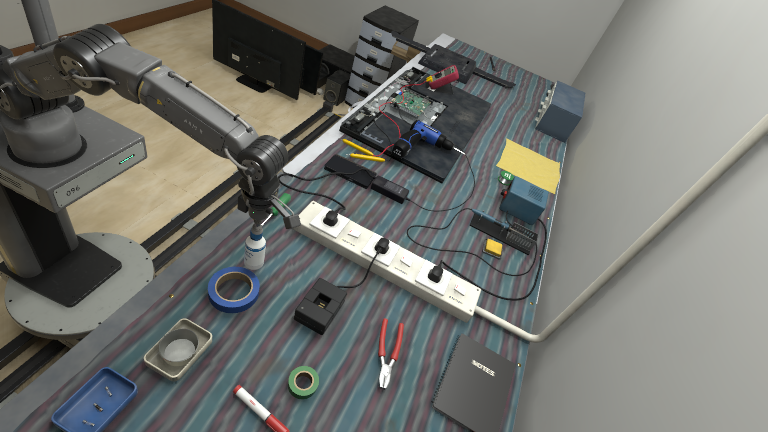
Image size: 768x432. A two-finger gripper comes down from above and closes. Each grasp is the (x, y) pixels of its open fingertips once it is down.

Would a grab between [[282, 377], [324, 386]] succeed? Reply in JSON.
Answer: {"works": true}

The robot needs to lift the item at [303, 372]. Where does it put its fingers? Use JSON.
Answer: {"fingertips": [[283, 378], [321, 389]]}

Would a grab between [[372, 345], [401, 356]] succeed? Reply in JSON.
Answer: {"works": true}

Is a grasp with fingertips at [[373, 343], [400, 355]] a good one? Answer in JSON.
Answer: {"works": true}

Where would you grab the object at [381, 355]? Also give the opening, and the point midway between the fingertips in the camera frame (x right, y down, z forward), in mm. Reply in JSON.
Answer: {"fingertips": [[373, 350], [401, 358]], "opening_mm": 69, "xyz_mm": [8, 320, 969]}

